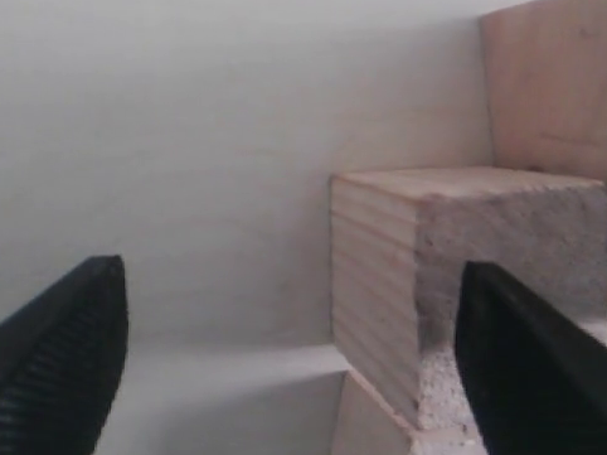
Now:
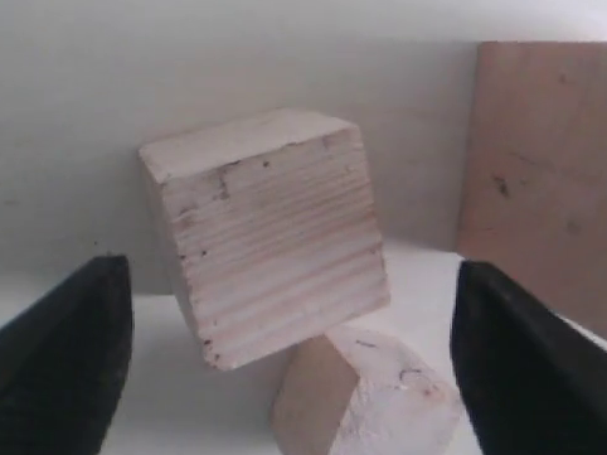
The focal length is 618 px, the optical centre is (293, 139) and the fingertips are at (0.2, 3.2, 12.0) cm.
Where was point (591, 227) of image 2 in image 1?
out of view
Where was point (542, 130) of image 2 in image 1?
[572, 99]
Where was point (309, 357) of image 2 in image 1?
[353, 415]
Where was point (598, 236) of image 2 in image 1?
out of view
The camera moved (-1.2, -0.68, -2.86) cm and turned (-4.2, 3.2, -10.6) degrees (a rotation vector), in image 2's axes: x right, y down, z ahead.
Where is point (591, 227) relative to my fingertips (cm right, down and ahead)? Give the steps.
Same point in image 1: out of view, so can't triangulate
Depth by eye ~ 17.1 cm
Right of the camera = (x - centre x) * depth / focal length = (591 - 293) * 17.1 / 618 = 8.2 cm
Down from the camera = (y - centre y) * depth / focal length = (227 - 139) * 17.1 / 618 = 2.4 cm
From the fingertips = (right, down, depth) - fingertips = (8.2, 2.4, 17.1) - (0.2, 3.2, 12.0) = (8.0, -0.8, 5.1) cm
Would the fingertips close on that exact spot? no
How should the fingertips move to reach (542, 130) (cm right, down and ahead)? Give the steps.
Same point in image 1: (572, 99)
Lens distortion: small
Without the rotation = (572, 99) rotated by (4.2, -3.2, 10.6) degrees = (539, 103)
Parallax in y = 103 - 130 = -27 px
Pixels from centre = 103 - 139 = -36 px
Depth = (focal length * move down - pixels from centre * move ahead) / parallax = (618 * (-0.68) - (-36) * (-2.86)) / (-27) = (-420.24 - 102.96) / (-27) = -523.2 / (-27) = 19.4 cm
Right of the camera = (x - centre x) * depth / focal length = (542 - 293) * 19.4 / 618 = 7.8 cm
Down from the camera = (y - centre y) * depth / focal length = (130 - 139) * 19.4 / 618 = -0.3 cm
From the fingertips = (right, down, depth) - fingertips = (7.8, -0.3, 19.4) - (0.2, 3.2, 12.0) = (7.6, -3.5, 7.4) cm
Would the fingertips close on that exact spot? no
